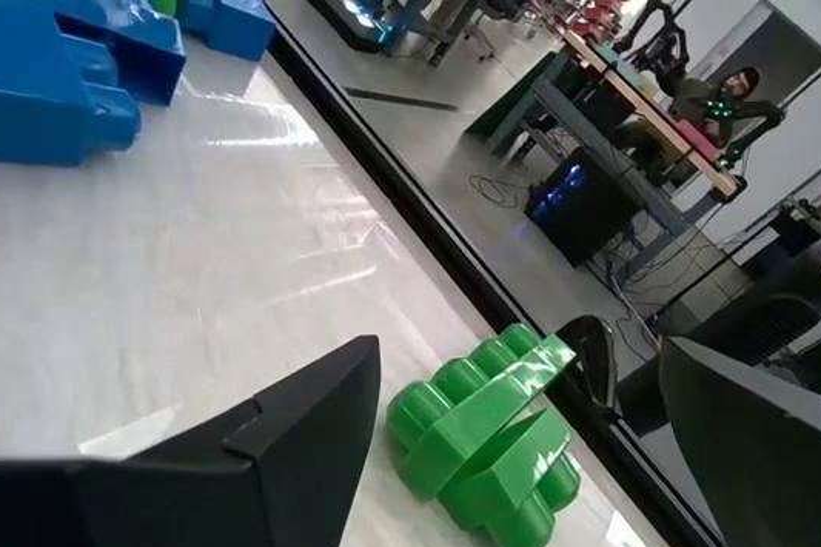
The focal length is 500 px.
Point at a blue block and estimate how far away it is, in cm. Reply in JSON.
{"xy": [57, 116], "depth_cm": 18.9}
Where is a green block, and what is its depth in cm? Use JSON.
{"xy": [484, 463], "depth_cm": 20.7}
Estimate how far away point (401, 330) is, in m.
0.268
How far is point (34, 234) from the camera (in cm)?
18.0
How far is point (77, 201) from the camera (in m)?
0.200
